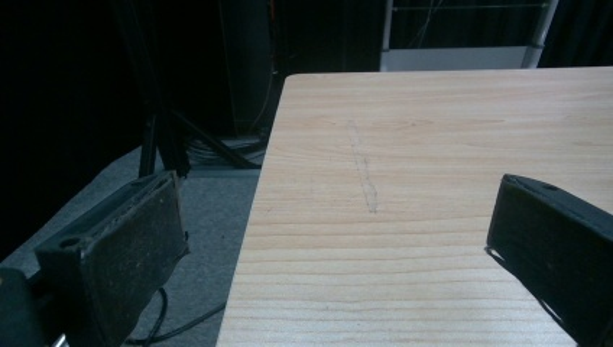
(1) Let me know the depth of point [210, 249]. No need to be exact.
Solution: 100 cm
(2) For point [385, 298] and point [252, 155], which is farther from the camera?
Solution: Point [252, 155]
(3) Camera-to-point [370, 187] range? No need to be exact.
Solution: 25 cm
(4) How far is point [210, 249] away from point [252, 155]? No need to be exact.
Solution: 50 cm
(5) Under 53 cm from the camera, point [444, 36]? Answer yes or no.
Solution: No
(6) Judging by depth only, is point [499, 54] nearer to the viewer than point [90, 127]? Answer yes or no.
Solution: Yes
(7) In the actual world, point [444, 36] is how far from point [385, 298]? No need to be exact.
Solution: 117 cm
